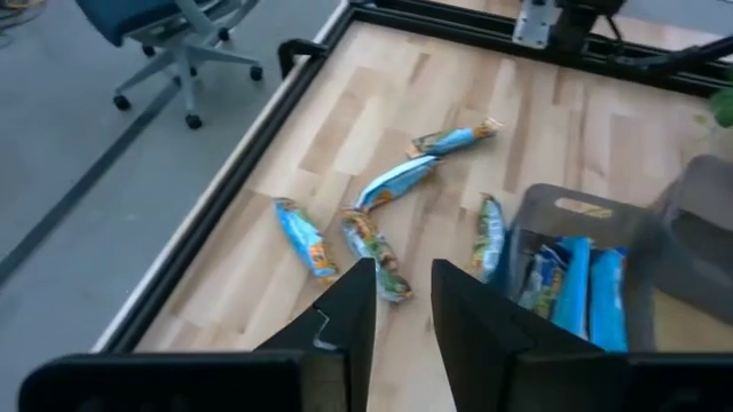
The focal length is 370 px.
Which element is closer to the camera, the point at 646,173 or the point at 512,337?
the point at 512,337

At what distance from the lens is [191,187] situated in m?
1.50

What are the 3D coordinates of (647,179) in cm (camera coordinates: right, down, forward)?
(36.9, -4.1, 48.8)

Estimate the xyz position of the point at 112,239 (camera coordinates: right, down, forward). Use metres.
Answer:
(-0.969, 0.114, 1.386)

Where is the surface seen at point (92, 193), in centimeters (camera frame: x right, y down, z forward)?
(-112.6, -6.3, 149.0)

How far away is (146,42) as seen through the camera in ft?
4.76

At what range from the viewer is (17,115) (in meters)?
1.72

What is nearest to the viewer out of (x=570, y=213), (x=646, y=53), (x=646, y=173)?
(x=570, y=213)

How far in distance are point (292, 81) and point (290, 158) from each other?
136 mm

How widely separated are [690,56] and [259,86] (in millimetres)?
1641

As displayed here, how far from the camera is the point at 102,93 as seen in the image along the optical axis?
178.0 centimetres

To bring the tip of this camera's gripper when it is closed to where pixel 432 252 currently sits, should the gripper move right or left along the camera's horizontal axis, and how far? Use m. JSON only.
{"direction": "right", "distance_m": 0.063}

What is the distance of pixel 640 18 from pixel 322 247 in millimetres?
706

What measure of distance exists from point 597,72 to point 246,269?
23.87 inches

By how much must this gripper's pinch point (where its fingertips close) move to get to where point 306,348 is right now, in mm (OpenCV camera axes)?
(-20, 3, -51)

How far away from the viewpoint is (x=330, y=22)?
25.33 inches

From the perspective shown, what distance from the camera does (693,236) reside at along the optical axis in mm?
438

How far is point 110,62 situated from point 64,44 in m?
0.34

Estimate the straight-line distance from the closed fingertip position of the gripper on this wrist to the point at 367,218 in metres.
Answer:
0.33

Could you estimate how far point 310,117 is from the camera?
54.4 centimetres

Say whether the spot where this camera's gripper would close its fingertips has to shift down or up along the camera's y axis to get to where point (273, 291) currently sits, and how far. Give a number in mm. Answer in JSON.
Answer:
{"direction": "down", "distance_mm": 71}

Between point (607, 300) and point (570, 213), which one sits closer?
point (607, 300)

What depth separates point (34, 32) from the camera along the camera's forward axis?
2023mm

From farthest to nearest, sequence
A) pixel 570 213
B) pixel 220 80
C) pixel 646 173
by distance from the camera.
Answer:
pixel 220 80 > pixel 646 173 > pixel 570 213

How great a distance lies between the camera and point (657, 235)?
36.5 cm

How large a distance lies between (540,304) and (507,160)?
20.8 cm

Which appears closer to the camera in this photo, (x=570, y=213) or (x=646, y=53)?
(x=570, y=213)
